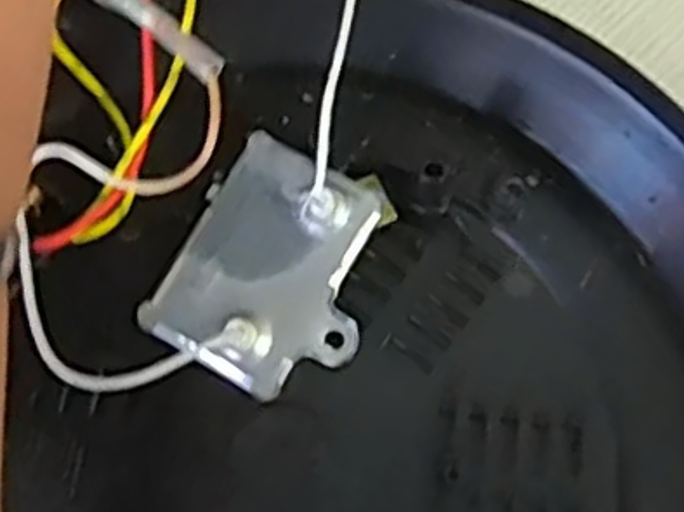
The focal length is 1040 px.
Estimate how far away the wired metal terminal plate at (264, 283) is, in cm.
27.4
